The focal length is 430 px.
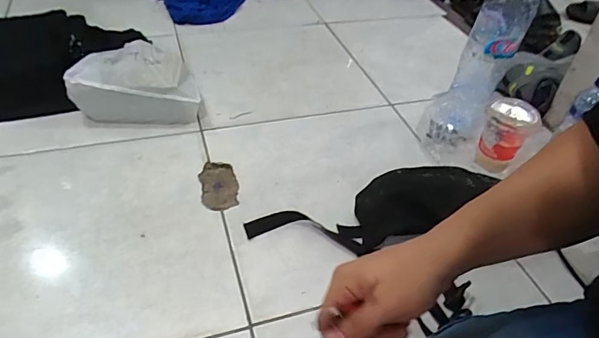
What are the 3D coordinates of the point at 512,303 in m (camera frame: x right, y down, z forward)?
(0.287, 0.181, 0.586)

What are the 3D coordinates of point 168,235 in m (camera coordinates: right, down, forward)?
(-0.188, 0.094, 0.617)

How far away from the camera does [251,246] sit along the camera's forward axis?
615 mm

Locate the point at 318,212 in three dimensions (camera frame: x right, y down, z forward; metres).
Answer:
(0.029, 0.066, 0.664)

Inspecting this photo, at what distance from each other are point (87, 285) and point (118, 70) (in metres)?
0.397

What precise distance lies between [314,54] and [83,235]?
657mm

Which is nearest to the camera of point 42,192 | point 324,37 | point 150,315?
point 150,315

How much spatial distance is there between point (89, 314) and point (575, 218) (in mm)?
533

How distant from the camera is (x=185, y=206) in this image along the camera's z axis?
0.656 meters

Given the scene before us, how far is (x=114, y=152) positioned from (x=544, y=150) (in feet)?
2.068

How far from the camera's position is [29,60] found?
0.973 metres

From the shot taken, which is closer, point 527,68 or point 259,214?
point 259,214

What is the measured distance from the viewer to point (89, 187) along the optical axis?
26.56 inches

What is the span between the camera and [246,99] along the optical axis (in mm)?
864

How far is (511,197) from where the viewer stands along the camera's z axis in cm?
36.9

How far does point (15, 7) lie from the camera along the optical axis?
1232 mm

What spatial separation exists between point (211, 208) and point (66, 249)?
20.3 cm

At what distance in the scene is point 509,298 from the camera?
1.943ft

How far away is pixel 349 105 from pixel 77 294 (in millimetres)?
593

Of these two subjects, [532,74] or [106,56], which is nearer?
[106,56]

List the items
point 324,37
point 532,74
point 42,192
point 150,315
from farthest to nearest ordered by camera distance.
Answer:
point 324,37
point 532,74
point 42,192
point 150,315

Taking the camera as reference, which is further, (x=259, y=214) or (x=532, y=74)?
(x=532, y=74)

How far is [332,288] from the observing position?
356 mm
